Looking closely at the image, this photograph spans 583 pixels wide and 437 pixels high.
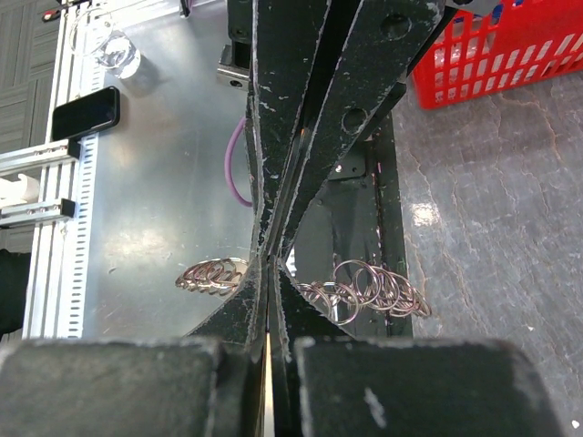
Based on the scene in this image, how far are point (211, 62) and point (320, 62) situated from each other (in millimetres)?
582

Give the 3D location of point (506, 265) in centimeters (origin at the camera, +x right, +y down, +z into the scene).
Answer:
(24.7, 5.4, 46.2)

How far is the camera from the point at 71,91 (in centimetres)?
72.4

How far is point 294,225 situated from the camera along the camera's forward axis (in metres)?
0.15

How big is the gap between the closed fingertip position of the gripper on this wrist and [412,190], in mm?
400

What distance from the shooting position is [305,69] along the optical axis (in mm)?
118

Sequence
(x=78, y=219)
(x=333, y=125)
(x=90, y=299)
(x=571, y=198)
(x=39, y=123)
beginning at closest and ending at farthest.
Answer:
1. (x=333, y=125)
2. (x=571, y=198)
3. (x=90, y=299)
4. (x=78, y=219)
5. (x=39, y=123)

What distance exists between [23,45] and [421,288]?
8.139ft

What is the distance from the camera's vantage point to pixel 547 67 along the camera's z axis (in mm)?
459

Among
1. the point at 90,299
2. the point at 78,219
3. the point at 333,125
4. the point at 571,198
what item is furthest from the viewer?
the point at 78,219

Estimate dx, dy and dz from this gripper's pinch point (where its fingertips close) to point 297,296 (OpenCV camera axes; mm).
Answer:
(11, 2, -46)

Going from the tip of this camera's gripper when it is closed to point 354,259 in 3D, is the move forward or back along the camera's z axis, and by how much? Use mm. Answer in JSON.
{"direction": "forward", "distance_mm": 328}

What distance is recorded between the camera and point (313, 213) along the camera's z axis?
1.763 feet

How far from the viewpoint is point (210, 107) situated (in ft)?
2.06

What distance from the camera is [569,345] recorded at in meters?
0.43

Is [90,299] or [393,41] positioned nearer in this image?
[393,41]

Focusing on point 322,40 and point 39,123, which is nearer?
point 322,40

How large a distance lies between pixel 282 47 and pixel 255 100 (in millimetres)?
21

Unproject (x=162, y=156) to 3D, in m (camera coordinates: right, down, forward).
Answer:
(-0.211, -0.102, 0.632)

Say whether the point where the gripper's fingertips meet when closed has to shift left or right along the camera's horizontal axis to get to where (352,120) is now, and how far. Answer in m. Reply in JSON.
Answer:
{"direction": "right", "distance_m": 0.029}

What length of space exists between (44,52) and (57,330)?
196.3 centimetres

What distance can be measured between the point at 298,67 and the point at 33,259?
717 mm

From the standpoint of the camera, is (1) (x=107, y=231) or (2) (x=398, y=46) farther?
(1) (x=107, y=231)

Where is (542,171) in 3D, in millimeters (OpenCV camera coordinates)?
(295, -55, 473)

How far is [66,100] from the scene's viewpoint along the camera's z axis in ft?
2.37

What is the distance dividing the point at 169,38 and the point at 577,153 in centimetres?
63.7

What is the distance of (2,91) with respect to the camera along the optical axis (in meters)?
2.02
